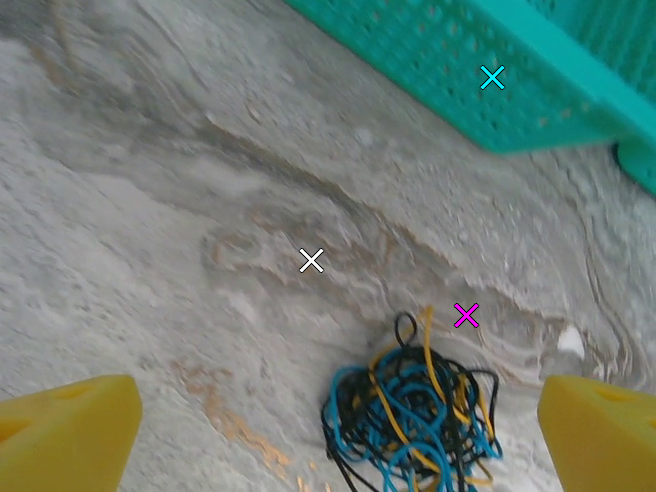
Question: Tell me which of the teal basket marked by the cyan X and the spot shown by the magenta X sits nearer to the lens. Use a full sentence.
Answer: Between the teal basket marked by the cyan X and the spot shown by the magenta X, the one more in the foreground is the teal basket marked by the cyan X.

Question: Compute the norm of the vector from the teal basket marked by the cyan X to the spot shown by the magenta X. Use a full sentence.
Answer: The distance separating the teal basket marked by the cyan X and the spot shown by the magenta X is roughly 12.5 cm.

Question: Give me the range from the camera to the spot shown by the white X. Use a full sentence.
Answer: Relative to the camera, the spot shown by the white X sits at a depth of 20.8 cm.

